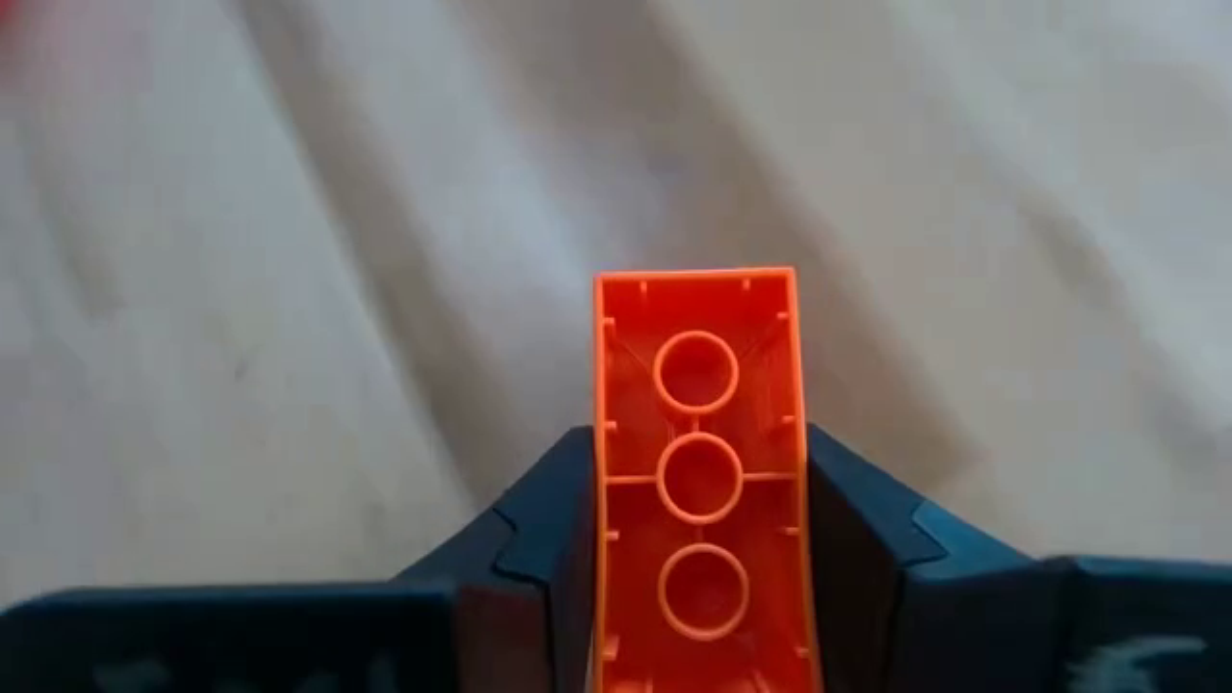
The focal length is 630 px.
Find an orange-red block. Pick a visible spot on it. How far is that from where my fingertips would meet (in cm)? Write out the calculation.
Where the fingertips would meet: pixel (688, 454), depth ≈ 10.9 cm
Orange-red block: pixel (703, 590), depth ≈ 8.5 cm
Forward = object depth − fingertip depth = 8.5 − 10.9 = -2.4 cm
Right of the fingertips ≈ 0.0 cm
Down from the fingertips ≈ 1.5 cm
Distance = √(forward² + right² + down²) = √((-2.4)² + 0.0² + 1.5²) = 2.8 cm
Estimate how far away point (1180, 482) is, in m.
0.111
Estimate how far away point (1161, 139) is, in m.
0.126
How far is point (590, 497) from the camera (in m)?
0.087
